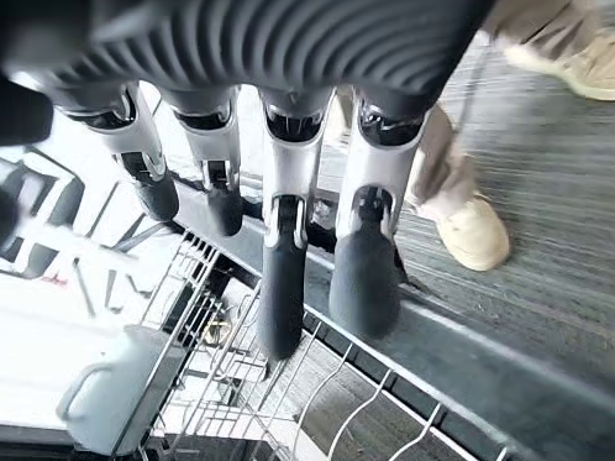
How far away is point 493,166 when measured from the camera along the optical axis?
78.3cm

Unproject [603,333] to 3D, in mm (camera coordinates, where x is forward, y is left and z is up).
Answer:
(574, -424, -148)

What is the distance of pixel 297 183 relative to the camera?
0.117 meters

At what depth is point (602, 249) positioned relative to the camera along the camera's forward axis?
0.611m

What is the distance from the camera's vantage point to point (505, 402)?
0.085 metres

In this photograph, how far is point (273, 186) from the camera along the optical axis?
0.119m

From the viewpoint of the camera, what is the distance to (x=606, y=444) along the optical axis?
7.4 cm

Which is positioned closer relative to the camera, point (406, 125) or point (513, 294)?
point (406, 125)

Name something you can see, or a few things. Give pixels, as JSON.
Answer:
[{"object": "grey cup", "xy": [116, 388]}]

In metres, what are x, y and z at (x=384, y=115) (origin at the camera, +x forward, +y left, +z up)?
(0.084, -0.016, 0.024)

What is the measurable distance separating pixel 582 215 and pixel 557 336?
196 mm

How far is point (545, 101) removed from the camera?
0.752 m

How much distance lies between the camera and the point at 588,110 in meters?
0.692

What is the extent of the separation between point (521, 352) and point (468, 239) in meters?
0.699

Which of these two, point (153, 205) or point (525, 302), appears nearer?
point (153, 205)

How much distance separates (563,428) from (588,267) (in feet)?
2.150

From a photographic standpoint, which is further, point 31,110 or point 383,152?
point 383,152
